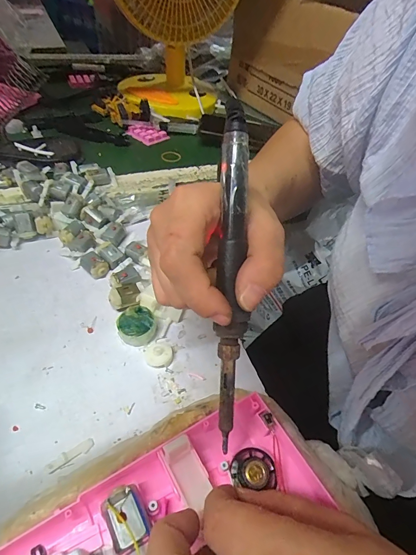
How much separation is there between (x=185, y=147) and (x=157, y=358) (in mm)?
391

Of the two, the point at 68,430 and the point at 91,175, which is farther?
the point at 91,175

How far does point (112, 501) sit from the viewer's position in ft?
0.561

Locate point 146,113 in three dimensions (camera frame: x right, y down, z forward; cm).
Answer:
(-10.4, -28.0, 56.1)

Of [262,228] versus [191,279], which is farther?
[262,228]

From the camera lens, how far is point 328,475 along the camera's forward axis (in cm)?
19.8

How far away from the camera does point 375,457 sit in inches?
7.76

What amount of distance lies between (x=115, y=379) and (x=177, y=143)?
1.369 ft

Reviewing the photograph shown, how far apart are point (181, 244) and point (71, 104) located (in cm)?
55.7

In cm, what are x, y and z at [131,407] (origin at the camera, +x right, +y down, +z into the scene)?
(-5.9, 10.0, 25.2)

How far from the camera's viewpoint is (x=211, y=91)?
2.210 feet

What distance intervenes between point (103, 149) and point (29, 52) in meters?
0.486

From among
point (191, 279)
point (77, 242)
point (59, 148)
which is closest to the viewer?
point (191, 279)

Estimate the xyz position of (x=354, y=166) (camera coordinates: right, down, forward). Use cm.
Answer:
(11.8, -8.9, 26.4)

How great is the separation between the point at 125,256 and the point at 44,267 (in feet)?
0.274

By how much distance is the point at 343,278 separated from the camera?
25.0 centimetres

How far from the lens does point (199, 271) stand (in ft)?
0.531

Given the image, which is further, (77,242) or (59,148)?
(59,148)

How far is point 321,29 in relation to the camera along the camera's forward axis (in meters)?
0.516

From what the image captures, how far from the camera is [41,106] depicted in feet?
1.845

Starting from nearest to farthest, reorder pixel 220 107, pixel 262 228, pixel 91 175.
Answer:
pixel 262 228, pixel 91 175, pixel 220 107

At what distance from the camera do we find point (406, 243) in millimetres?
195

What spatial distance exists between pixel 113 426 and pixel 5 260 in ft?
0.710
